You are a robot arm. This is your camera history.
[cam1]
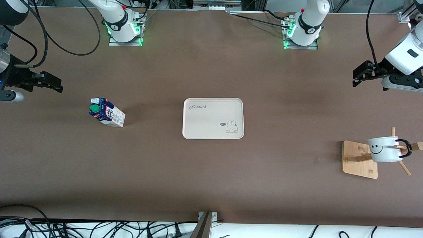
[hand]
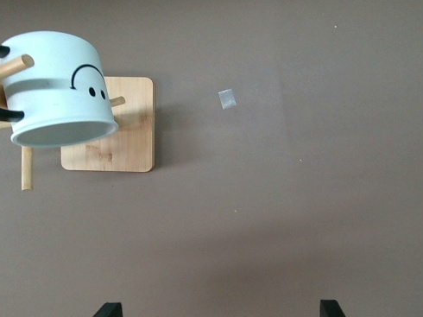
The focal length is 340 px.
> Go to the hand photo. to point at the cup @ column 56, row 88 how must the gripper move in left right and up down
Left: 0.156m and up: 0.133m
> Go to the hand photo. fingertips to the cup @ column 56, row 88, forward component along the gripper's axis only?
0.141m
